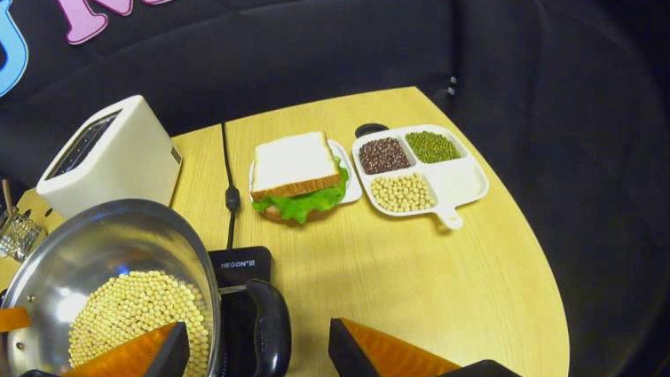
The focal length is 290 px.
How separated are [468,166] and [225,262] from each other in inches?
12.10

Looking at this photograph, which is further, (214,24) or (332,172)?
(214,24)

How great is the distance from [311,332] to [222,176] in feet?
0.953

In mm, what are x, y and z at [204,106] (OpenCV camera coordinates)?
(-300, -229, 606)

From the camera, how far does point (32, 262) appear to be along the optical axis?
0.160 meters

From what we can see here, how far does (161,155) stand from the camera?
0.377 metres

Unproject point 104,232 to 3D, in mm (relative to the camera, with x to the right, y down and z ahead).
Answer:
(-225, 49, 211)

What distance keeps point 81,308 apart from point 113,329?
0.070m

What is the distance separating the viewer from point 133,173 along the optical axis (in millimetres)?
296

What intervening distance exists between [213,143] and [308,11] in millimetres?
394

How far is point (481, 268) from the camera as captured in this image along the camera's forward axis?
0.254m

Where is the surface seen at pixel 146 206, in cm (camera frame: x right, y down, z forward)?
(-15.5, 1.6, 20.0)

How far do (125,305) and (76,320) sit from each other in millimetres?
85

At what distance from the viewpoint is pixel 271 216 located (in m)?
0.317

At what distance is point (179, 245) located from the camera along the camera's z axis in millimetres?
197

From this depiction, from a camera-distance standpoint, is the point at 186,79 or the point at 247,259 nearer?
the point at 247,259

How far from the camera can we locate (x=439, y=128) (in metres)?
0.390

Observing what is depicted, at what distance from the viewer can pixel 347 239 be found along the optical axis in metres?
0.301

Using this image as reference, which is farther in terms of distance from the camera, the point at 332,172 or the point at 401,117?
the point at 401,117

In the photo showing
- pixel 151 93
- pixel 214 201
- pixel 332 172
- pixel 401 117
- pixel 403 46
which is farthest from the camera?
pixel 403 46

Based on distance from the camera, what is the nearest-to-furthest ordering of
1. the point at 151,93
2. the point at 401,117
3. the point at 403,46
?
the point at 401,117 < the point at 151,93 < the point at 403,46

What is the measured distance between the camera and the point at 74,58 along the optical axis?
384 millimetres

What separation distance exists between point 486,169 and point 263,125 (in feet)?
1.238
